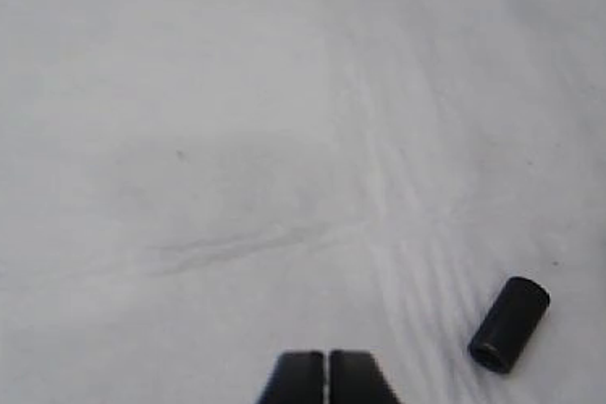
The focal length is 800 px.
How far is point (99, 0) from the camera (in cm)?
34.8
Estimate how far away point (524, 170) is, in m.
0.337
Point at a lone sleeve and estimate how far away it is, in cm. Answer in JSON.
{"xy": [509, 324], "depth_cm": 29.1}
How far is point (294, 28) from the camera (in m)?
0.355
